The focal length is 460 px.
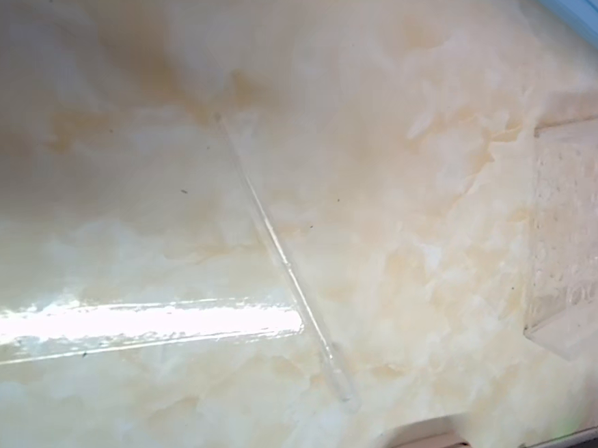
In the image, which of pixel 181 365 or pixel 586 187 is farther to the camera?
pixel 586 187

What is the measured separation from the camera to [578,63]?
25.0 cm

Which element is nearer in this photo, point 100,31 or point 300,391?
point 100,31

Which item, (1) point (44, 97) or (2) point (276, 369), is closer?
(1) point (44, 97)

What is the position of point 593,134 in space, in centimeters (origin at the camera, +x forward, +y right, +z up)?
(26.9, 19.4, 5.6)

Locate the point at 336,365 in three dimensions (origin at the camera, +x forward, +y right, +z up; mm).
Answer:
(226, 20, -65)

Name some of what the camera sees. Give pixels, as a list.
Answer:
- clear rack (571, 253)
- thin clear pipette (287, 259)

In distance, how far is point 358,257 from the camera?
217mm

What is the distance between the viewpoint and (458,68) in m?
0.216

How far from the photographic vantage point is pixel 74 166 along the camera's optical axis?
0.547 ft

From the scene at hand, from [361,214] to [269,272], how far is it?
0.048 metres

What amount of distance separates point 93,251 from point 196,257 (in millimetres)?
32

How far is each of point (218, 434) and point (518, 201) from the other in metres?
0.195

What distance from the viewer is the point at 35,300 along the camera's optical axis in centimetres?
17.1

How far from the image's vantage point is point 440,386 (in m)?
0.262

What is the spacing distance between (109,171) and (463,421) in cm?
23.8

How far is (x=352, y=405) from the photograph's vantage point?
0.236 metres

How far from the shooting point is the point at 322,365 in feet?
0.729
